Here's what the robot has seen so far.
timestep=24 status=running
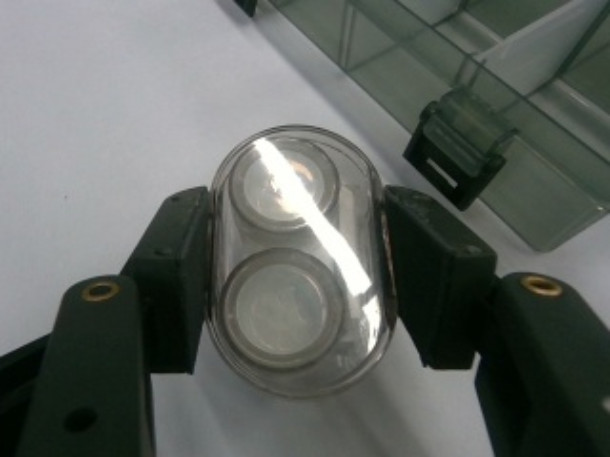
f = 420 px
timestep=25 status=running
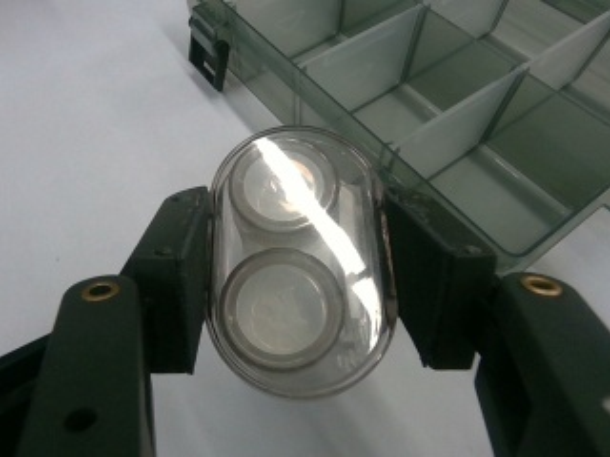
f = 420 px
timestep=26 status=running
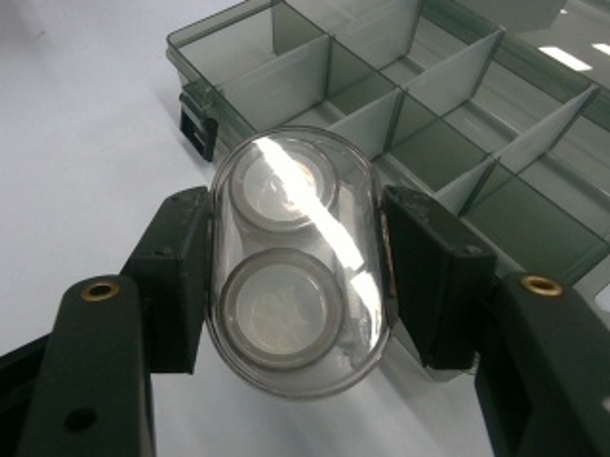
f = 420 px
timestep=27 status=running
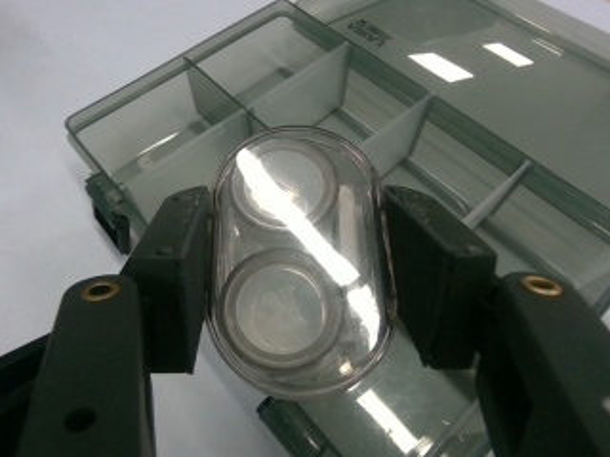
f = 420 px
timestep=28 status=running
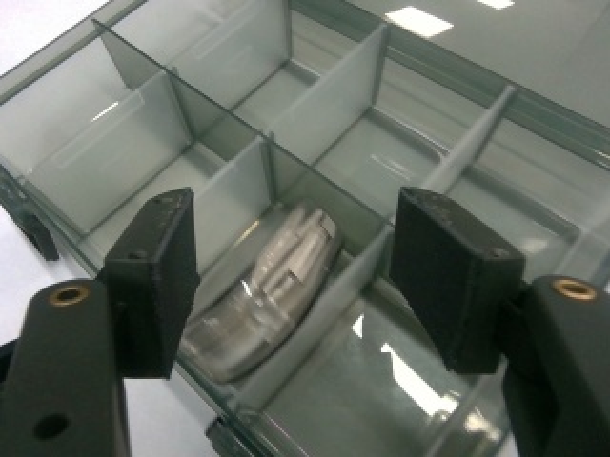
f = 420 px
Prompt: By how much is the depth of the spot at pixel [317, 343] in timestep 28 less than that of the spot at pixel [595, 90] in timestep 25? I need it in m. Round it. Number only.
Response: 0.07

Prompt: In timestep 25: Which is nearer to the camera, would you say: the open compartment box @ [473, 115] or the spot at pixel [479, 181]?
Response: open compartment box @ [473, 115]

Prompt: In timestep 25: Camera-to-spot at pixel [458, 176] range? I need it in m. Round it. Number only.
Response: 0.18

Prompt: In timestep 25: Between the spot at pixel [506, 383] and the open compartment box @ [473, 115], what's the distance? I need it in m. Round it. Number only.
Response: 0.11

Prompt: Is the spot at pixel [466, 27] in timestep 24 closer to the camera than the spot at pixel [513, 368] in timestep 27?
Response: nope

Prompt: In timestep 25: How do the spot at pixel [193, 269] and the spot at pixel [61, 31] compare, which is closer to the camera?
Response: spot at pixel [193, 269]

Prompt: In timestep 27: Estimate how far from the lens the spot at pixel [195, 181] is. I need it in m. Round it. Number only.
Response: 0.19

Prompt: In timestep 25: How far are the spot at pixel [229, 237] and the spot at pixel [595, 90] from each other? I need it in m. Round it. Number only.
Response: 0.20

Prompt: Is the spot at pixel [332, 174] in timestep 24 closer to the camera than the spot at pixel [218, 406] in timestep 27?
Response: yep

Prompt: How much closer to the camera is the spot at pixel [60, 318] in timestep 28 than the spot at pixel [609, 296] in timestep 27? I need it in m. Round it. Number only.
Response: 0.09

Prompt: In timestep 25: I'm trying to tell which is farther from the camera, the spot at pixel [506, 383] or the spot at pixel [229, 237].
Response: spot at pixel [229, 237]

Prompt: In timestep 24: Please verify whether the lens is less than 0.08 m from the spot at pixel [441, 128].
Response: nope

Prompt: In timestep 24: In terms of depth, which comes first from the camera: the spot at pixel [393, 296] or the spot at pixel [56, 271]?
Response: spot at pixel [393, 296]

